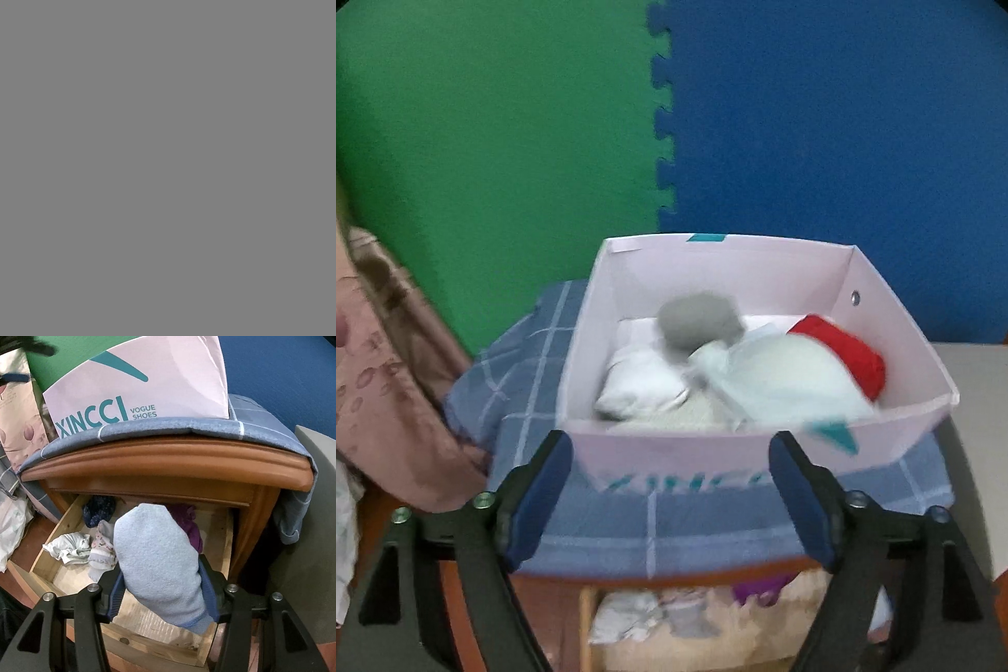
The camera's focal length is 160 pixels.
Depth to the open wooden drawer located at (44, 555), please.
260 mm
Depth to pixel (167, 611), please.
90 mm
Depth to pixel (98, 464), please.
149 mm
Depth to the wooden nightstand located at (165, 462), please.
126 mm
